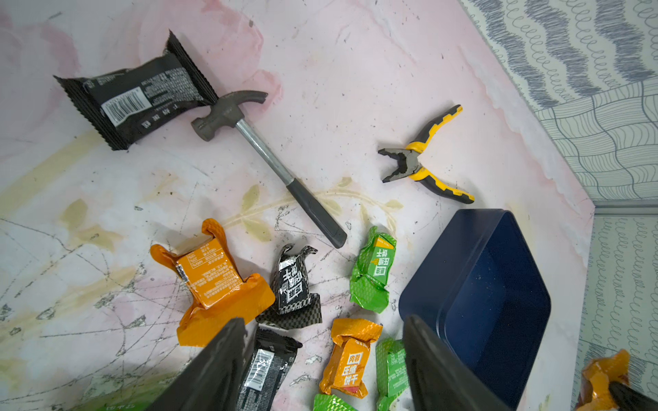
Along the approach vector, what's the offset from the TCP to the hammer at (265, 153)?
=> 0.137 meters
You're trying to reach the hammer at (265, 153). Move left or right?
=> Left
